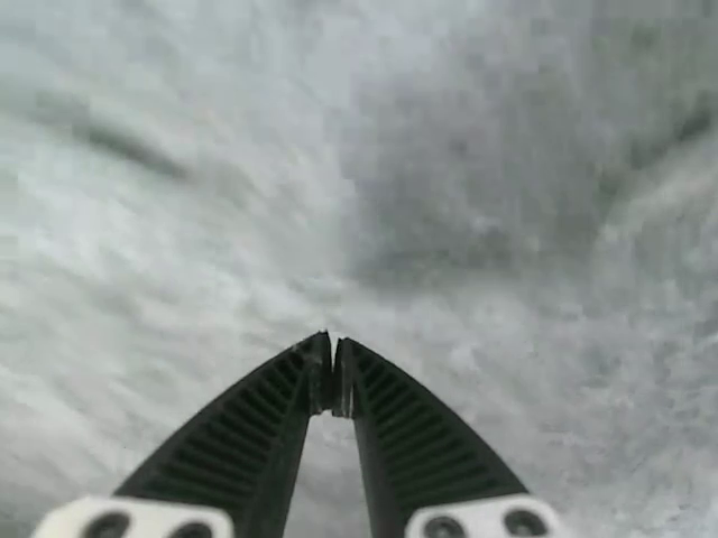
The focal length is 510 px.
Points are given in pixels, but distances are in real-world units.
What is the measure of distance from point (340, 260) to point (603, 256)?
2.68 inches

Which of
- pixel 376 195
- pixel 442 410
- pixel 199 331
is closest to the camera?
pixel 442 410

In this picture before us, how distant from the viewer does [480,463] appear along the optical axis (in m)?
0.09

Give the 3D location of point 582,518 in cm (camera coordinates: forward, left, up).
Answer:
(17.7, -8.0, -8.9)

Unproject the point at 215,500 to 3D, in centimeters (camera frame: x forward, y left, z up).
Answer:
(7.9, 2.1, -3.7)

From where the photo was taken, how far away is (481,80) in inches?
4.52

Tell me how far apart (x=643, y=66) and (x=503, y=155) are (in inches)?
1.35

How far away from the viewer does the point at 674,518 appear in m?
0.18

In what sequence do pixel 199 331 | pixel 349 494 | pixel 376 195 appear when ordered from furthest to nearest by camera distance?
pixel 349 494, pixel 199 331, pixel 376 195

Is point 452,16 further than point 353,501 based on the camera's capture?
No

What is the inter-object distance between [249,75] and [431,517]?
0.10 metres

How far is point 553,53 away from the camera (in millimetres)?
111

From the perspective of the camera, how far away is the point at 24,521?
0.19 metres

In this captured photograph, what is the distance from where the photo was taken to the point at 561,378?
0.15 meters

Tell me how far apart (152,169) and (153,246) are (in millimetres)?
21

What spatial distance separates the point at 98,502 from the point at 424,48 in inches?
4.10

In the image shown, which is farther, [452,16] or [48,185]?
[48,185]

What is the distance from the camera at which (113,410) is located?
16.5cm

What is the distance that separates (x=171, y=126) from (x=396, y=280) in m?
0.07

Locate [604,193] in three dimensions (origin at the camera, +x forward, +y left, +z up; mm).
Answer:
(125, -62, 17)

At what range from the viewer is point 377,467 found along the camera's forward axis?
0.288ft

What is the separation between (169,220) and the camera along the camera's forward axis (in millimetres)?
133

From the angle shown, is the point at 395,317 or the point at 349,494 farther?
the point at 349,494
